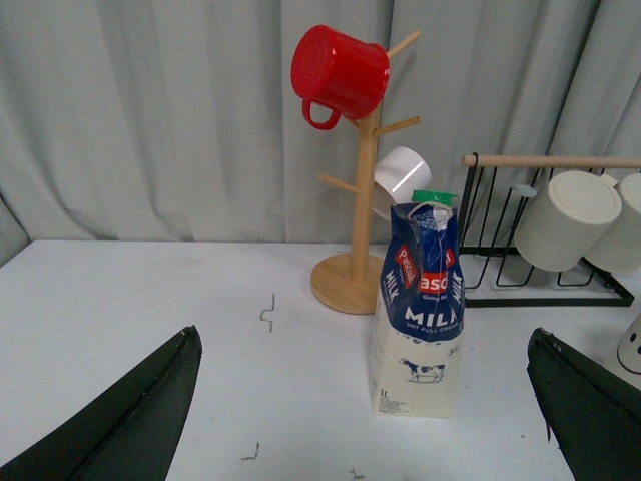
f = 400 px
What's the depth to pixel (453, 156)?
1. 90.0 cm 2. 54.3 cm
2

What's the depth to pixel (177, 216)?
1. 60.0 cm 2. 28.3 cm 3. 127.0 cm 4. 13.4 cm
1

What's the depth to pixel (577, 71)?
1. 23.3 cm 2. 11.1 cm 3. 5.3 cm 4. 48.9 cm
4

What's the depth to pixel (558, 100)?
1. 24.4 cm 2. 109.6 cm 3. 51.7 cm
3

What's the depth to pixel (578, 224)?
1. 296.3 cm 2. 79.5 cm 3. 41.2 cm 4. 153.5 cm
3

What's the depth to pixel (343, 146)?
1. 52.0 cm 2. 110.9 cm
1

